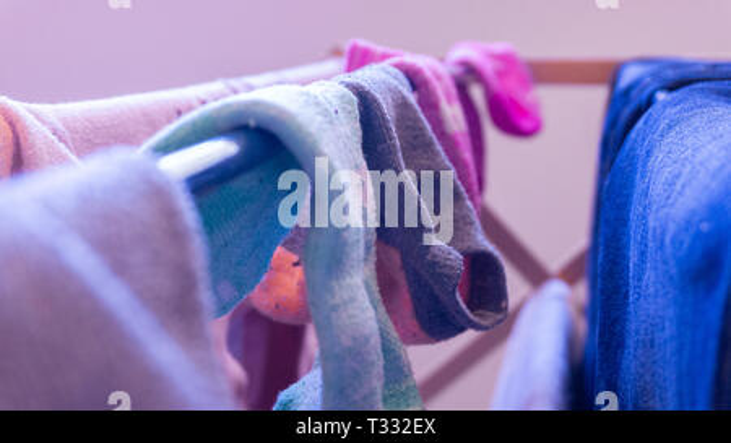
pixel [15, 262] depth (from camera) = 0.324 m
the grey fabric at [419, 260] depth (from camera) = 0.519 m
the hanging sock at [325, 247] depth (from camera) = 0.414 m
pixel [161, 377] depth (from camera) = 0.341 m
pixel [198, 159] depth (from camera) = 0.384 m
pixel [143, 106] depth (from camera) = 0.601 m
